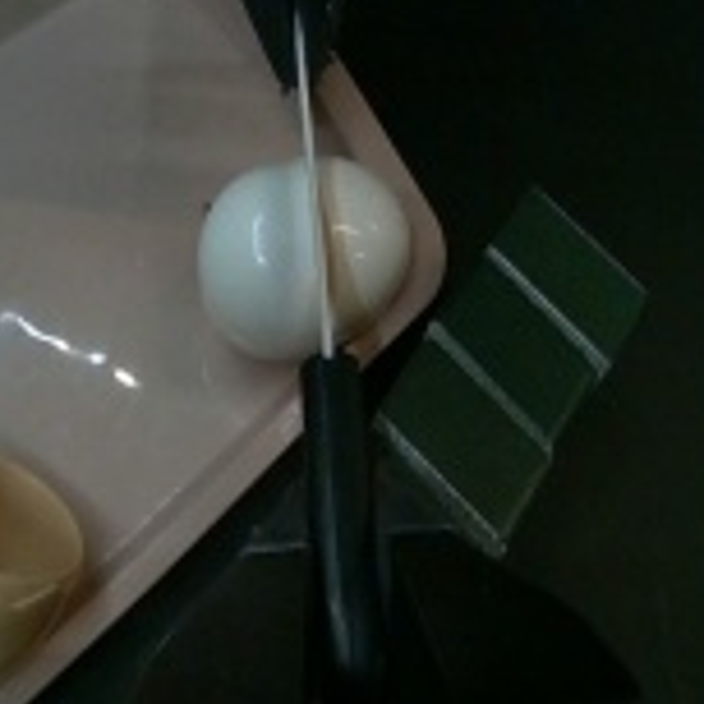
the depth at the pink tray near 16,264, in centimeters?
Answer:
20.7 cm
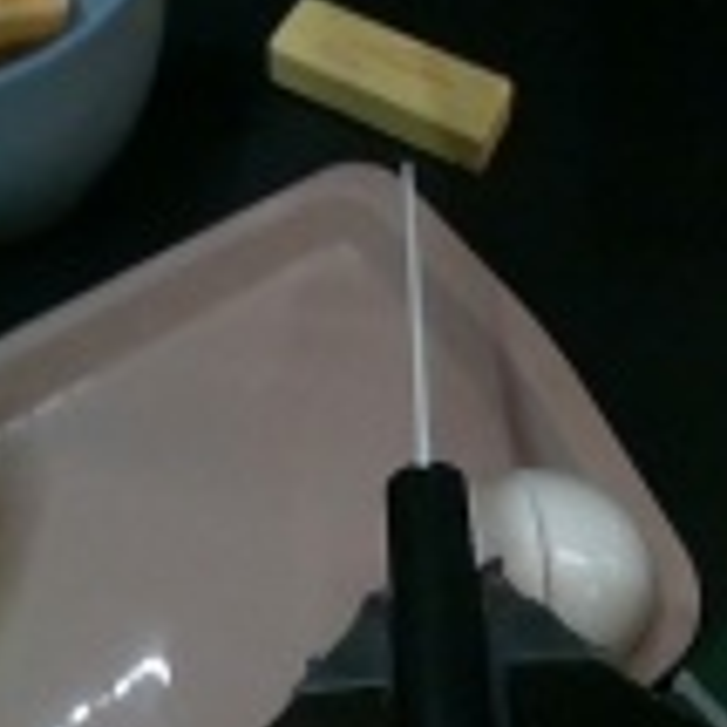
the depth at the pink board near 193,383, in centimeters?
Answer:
30.1 cm
